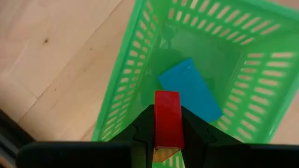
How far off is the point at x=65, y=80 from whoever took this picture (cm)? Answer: Approx. 16.1 cm
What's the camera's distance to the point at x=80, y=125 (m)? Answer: Approx. 0.167 m
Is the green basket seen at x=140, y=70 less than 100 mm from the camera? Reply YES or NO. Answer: NO
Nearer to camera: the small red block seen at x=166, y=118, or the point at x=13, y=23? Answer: The small red block seen at x=166, y=118
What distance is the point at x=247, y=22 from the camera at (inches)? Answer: Approx. 4.2 in
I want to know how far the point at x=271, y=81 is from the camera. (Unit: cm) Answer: Approx. 10.9 cm
